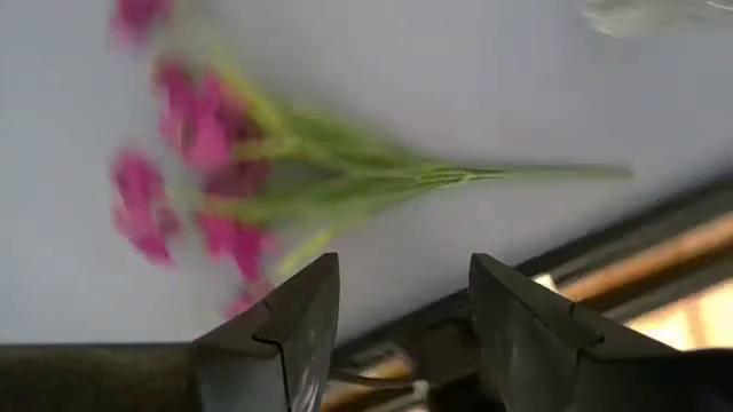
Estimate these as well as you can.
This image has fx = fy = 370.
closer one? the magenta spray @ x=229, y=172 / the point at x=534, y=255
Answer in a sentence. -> For the magenta spray @ x=229, y=172 versus the point at x=534, y=255, closer to the camera is the magenta spray @ x=229, y=172.
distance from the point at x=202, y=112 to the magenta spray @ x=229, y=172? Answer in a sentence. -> The vector from the point at x=202, y=112 to the magenta spray @ x=229, y=172 has a length of 3.7 cm.
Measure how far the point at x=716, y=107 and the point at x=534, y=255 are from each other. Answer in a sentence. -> The 3D distance between the point at x=716, y=107 and the point at x=534, y=255 comes to 14.2 cm.
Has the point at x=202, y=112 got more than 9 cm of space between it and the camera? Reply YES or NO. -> YES.
